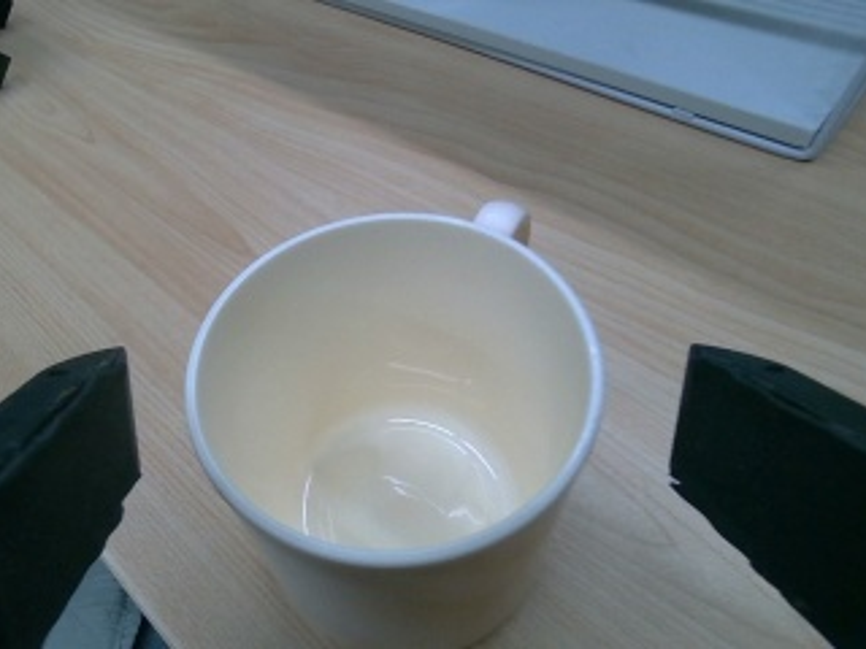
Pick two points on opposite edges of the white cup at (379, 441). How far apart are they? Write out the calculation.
Physical size ≈ 7.4 cm
Endpoints: (249, 520), (585, 319)
Size in the image = √((585 − 249)² + (520 − 319)²) = 392 px
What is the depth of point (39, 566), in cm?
6.5
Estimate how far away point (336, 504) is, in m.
0.188
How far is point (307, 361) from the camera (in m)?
0.163
